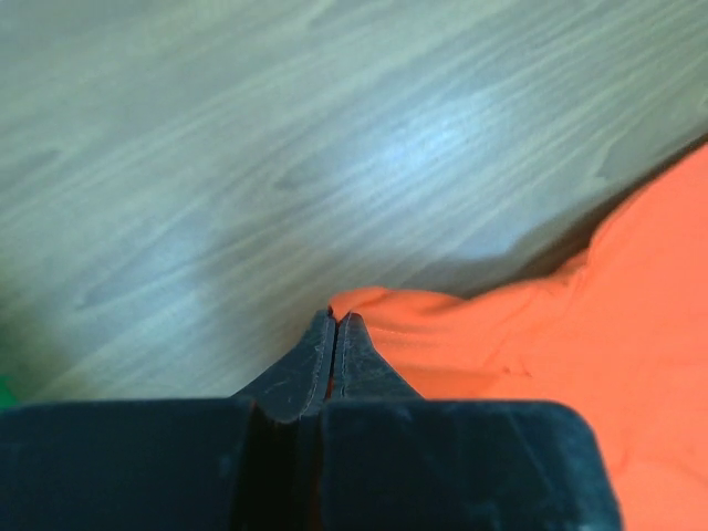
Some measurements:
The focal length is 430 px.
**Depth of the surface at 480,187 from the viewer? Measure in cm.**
It's 28.0 cm away.

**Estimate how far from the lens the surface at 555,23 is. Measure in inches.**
The depth is 11.2 in.

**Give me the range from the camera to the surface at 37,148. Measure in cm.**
21.8 cm, roughly.

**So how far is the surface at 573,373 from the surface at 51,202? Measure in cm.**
About 33.3 cm.

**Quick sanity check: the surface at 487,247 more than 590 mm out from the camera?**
No.

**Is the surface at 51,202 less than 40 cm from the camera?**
Yes.

